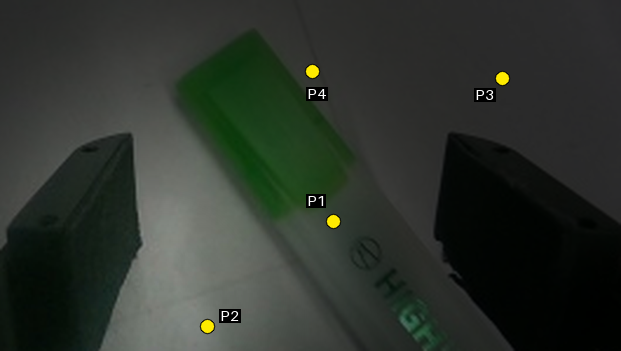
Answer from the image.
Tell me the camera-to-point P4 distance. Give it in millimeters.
roughly 132 mm
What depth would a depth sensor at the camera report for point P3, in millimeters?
roughly 143 mm
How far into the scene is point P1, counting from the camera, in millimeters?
roughly 116 mm
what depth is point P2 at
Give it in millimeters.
roughly 121 mm
